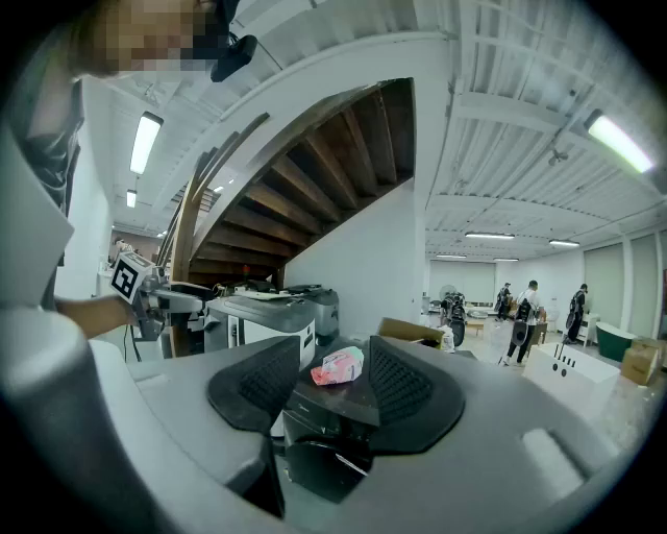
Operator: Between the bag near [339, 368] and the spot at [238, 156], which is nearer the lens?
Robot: the bag near [339, 368]
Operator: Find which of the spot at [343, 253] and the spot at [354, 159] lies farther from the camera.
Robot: the spot at [343, 253]
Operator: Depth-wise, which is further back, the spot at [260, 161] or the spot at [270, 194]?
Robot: the spot at [270, 194]
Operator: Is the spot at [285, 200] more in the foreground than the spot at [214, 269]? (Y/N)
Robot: Y
